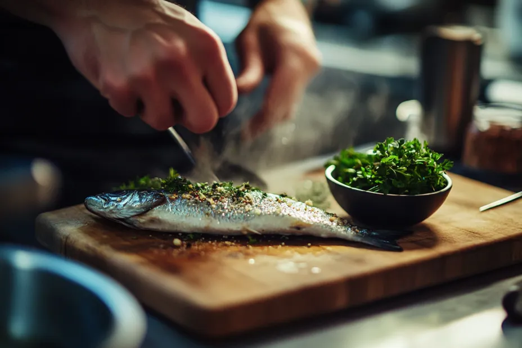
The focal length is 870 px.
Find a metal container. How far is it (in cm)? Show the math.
Pixel: (449, 84)
Opposite edges: (444, 151), (454, 25)
Span in the image = √((454 − 444)² + (151 − 25)²) = 126 px
Physical span ≈ 15.8 cm
Distance from the camera = focal length × physical span / span in the image = 870 × 15.8 / 126 = 109.1 cm
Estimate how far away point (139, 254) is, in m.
0.700
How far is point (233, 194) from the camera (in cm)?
76.8
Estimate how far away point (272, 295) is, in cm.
63.9
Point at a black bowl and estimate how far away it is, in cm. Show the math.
Pixel: (385, 204)
Opposite edges: (333, 197), (439, 207)
Span in the image = √((439 − 333)² + (207 − 197)²) = 106 px
Physical span ≈ 9.4 cm
Distance from the camera = focal length × physical span / span in the image = 870 × 9.4 / 106 = 77.2 cm
